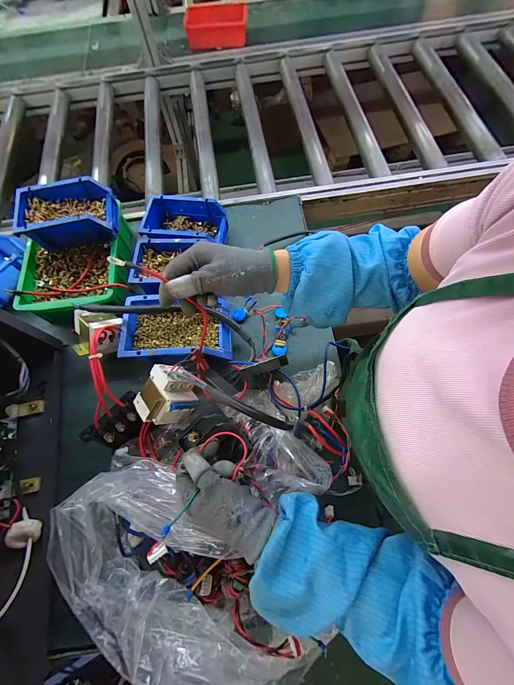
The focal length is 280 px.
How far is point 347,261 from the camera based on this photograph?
1.105ft

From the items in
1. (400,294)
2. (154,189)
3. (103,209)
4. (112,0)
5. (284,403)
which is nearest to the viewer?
(400,294)

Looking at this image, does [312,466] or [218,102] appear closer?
[312,466]

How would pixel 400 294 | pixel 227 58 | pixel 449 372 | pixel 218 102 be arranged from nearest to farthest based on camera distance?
pixel 449 372 < pixel 400 294 < pixel 227 58 < pixel 218 102

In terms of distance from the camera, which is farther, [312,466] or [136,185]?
[136,185]

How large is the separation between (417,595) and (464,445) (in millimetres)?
164

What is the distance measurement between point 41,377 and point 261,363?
40.8 cm

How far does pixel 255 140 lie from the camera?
0.792 m

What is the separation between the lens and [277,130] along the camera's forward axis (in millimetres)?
1440

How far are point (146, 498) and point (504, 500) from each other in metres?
0.361

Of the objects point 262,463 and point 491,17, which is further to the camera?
point 491,17

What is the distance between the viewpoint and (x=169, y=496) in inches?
14.47

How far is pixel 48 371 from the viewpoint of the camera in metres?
0.525

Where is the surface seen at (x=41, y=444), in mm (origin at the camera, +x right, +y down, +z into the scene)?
(-374, 177, 493)

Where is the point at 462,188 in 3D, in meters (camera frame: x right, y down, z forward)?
(0.525, -0.393, 0.724)

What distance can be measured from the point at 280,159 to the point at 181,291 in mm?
1595

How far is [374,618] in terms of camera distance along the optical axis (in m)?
0.265

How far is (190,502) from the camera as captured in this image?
33.3 centimetres

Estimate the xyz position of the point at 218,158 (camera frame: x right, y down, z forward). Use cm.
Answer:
(-23.7, -113.3, 174.5)

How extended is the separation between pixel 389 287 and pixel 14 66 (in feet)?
4.596

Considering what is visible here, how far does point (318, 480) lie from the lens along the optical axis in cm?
39.2

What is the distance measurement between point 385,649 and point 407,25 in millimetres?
1513

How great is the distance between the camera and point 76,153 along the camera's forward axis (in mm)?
1772
